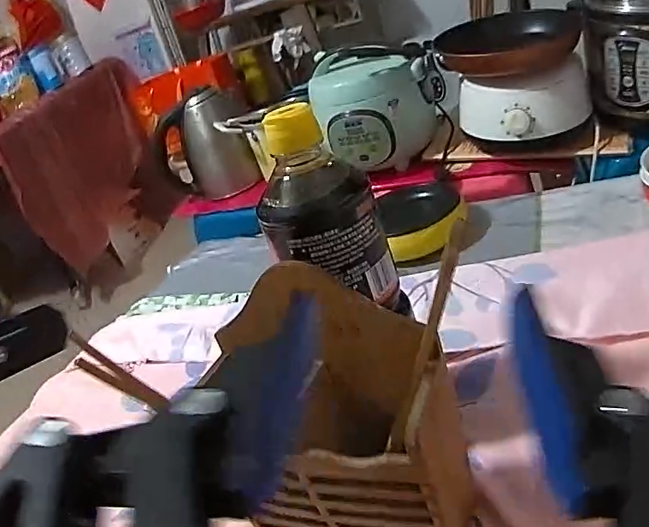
The spot at (179, 95) is how far from the camera, in inches?
Approximately 75.9 inches.
How much distance separates the camera from the spot at (2, 127), in inches?
Approximately 58.1 inches.
The spot at (55, 338) to the spot at (439, 80), how far, in inches?
Approximately 33.1 inches.
How far away does the spot at (487, 313) sit from the point where this was shot, in inches?
Approximately 19.1 inches.
Can you measure the spot at (238, 129) to the spot at (195, 76), in inches?
Approximately 44.1 inches.
i need the depth for the spot at (195, 76)
Answer in inches.
Approximately 75.6 inches.
What depth would a depth sensor at the camera report for the spot at (238, 129), in inches?
Approximately 37.9 inches.
